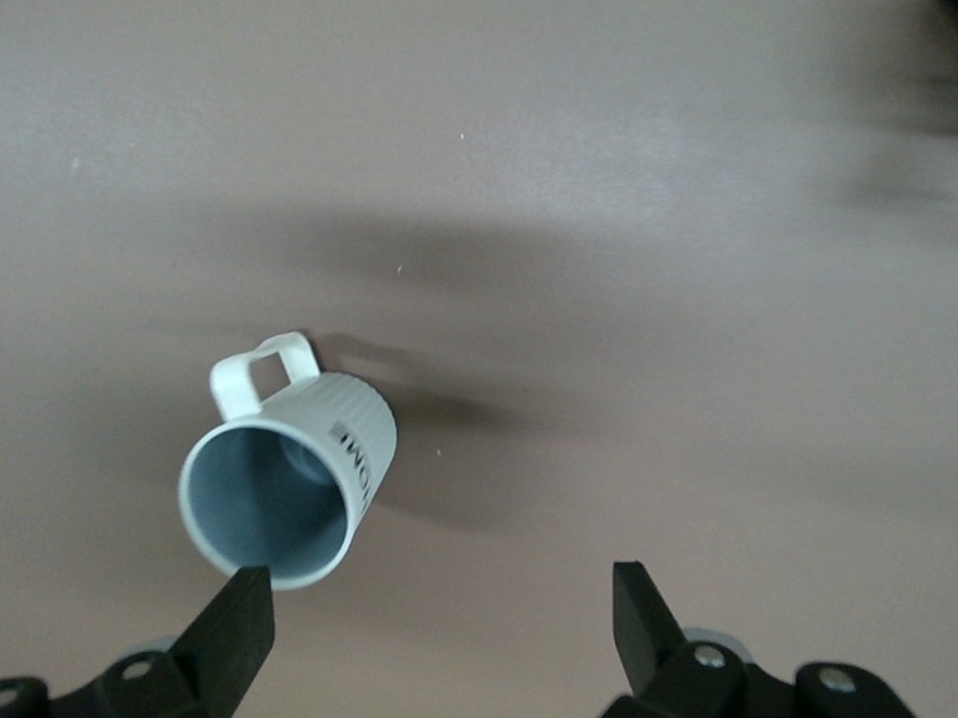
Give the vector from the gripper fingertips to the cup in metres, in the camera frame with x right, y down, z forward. (-0.104, 0.009, 0.165)
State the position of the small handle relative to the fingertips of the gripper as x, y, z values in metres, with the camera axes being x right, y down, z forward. (-0.104, -0.042, 0.105)
